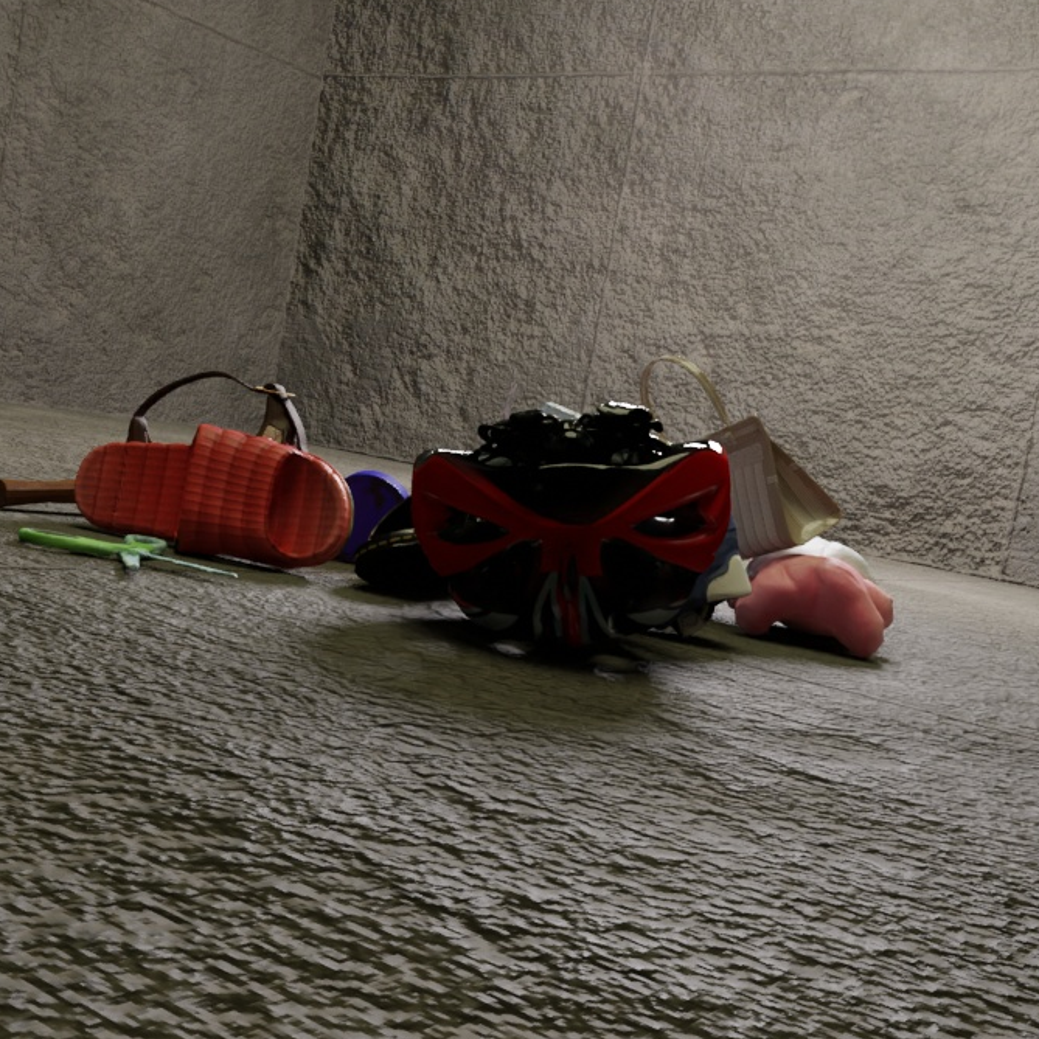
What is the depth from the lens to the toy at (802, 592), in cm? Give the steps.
Edges: (730, 603), (884, 636)
True size across the line of sight ≈ 14.1 cm
Size in the image = √((884 - 730)² + (636 - 603)²) = 157 px
Focal length ≈ 1430 px
Depth = focal length × true size / size in the image = 1430 × 14.1 / 157 = 128.4 cm
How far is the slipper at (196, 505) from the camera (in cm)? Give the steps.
Edges: (81, 462), (351, 526)
True size across the line of sight ≈ 22.0 cm
Size in the image = √((351 - 81)² + (526 - 462)²) = 277 px
Depth = focal length × true size / size in the image = 1430 × 22.0 / 277 = 113.6 cm
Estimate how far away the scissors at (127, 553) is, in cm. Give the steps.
Edges: (18, 530), (236, 576)
True size across the line of sight ≈ 16.0 cm
Size in the image = √((236 - 18)² + (576 - 530)²) = 223 px
Depth = focal length × true size / size in the image = 1430 × 16.0 / 223 = 102.6 cm
